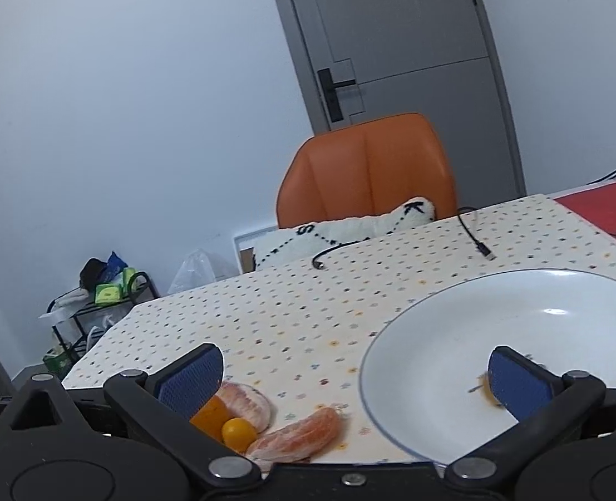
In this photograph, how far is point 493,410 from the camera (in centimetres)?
23.1

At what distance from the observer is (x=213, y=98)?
5.743 feet

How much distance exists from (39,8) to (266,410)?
2.444 metres

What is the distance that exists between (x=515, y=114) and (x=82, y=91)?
2081 mm

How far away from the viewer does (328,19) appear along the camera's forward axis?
1.597 m

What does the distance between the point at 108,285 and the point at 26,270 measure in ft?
2.562

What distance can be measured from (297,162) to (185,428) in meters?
1.072

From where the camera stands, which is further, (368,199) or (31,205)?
(31,205)

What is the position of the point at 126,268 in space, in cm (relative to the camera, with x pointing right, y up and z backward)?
(-91.0, -8.7, -193.8)

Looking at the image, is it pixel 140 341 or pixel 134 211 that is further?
pixel 134 211

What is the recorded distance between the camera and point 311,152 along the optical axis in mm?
1101

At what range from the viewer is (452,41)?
1.580 m

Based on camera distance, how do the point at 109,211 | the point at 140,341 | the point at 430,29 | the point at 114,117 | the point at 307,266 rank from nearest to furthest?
the point at 140,341 → the point at 307,266 → the point at 430,29 → the point at 114,117 → the point at 109,211

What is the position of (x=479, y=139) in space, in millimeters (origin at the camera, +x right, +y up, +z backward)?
(762, 504, -1710)

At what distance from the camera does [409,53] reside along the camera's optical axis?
161.7cm

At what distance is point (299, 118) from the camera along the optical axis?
69.16 inches

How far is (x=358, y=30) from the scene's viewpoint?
5.260 feet

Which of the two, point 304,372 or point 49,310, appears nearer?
point 304,372

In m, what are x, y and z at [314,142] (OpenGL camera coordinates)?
(0.014, 0.296, -1.114)

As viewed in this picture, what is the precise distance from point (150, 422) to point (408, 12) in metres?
1.886

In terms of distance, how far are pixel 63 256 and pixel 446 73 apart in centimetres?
217.7

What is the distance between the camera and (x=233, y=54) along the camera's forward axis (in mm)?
1684

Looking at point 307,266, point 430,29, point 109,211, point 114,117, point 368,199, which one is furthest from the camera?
point 109,211
